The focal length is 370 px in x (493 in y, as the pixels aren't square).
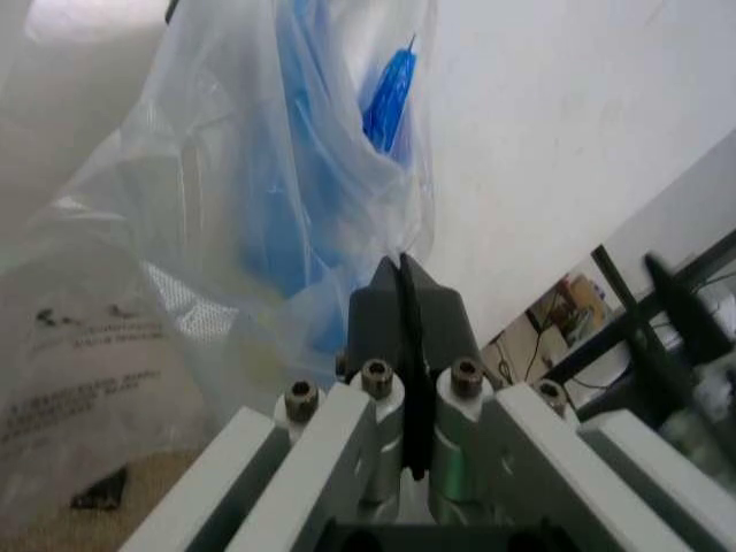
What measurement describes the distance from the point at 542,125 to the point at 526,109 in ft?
0.10

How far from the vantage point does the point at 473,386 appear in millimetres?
85

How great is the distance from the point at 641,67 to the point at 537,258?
0.691 feet

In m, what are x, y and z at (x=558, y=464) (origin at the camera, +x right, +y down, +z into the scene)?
(0.033, 0.024, 0.063)

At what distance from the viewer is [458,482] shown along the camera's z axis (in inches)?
3.55

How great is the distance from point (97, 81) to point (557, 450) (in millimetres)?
256

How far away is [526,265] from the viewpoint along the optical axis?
0.54 m

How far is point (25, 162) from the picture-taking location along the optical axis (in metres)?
0.22

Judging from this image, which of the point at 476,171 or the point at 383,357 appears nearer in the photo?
the point at 383,357

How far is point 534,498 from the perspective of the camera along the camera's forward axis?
7.0cm

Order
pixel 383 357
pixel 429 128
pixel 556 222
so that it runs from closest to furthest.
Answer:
pixel 383 357 → pixel 429 128 → pixel 556 222

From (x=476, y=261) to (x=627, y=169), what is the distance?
216 mm

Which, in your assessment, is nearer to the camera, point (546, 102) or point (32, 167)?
point (32, 167)

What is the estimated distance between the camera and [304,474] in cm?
6.5

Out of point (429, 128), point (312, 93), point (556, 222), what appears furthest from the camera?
point (556, 222)

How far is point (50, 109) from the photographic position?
20.9cm

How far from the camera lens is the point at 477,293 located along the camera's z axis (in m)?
0.55

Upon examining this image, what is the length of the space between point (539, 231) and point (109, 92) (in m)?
0.49

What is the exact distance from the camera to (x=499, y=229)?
0.48 metres

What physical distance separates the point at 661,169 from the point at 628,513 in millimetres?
602

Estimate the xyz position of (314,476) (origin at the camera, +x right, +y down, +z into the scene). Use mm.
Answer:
(-9, 26, 64)

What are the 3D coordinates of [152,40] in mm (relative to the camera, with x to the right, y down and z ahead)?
(-120, -100, 208)
